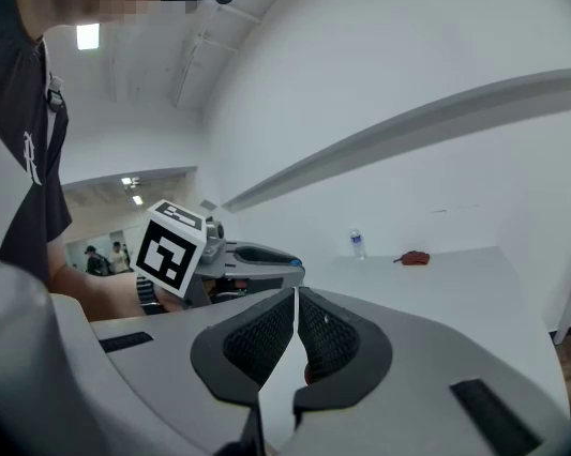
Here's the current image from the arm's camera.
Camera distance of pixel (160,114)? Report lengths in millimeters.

1446 millimeters.

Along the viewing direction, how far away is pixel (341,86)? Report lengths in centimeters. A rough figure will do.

58 centimeters.

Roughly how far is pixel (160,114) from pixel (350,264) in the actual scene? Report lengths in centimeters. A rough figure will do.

260 centimeters.

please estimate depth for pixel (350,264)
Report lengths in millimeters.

887 millimeters.

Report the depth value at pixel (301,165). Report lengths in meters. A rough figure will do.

0.97 meters.

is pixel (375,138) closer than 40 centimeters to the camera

No.

